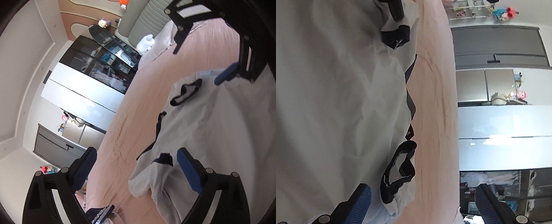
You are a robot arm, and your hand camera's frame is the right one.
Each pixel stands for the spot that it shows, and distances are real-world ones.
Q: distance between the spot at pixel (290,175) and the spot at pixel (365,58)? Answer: 138 mm.
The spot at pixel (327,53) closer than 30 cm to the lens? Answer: Yes.
